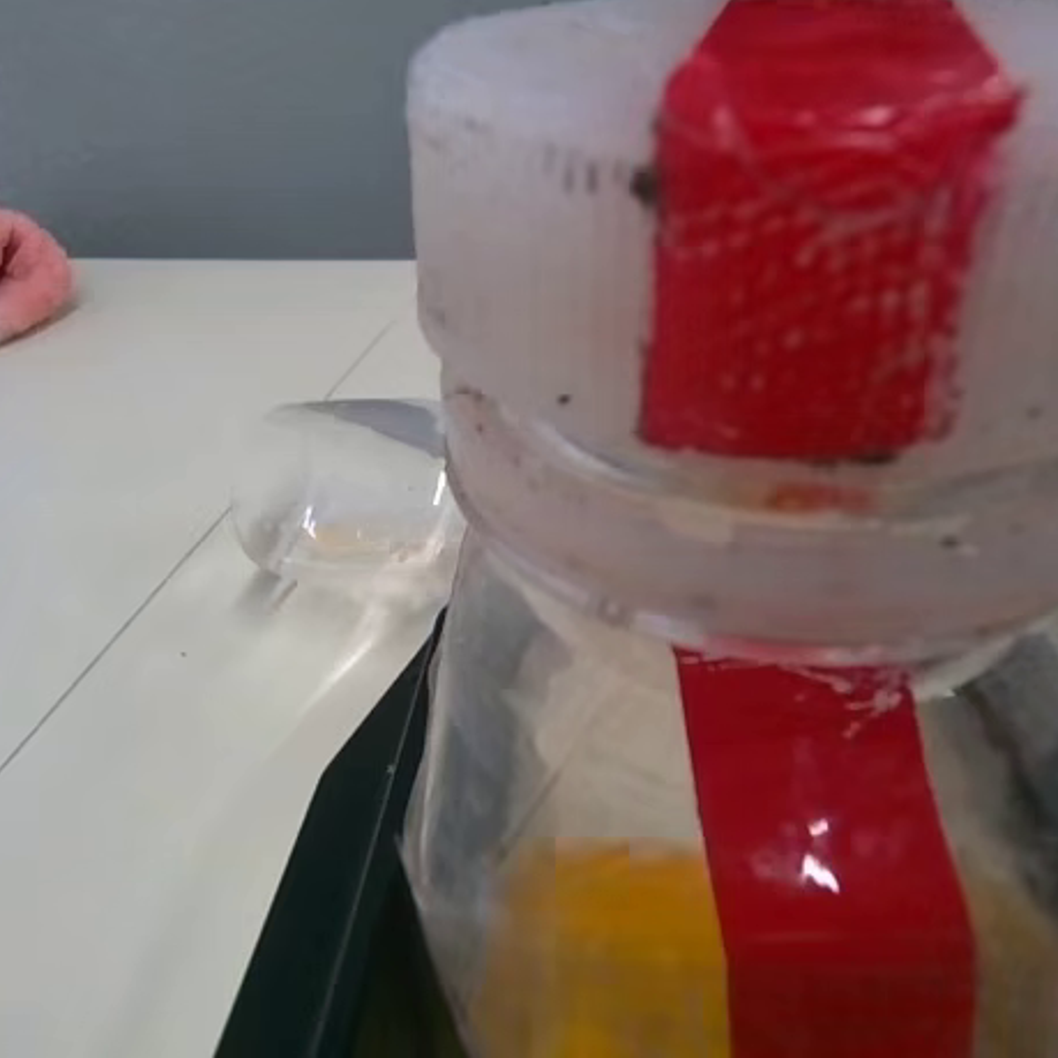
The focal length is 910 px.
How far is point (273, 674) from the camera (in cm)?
28.5
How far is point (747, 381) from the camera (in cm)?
6.1
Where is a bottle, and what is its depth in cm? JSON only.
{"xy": [817, 284], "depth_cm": 5.8}
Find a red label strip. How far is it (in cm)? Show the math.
Pixel: (764, 319)
Endpoints: (659, 213), (972, 231)
Size in the image = √((972 - 659)² + (231 - 213)²) = 314 px
Physical size ≈ 2.0 cm
Distance from the camera = focal length × physical size / size in the image = 910 × 2.0 / 314 = 5.8 cm
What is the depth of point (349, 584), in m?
0.311
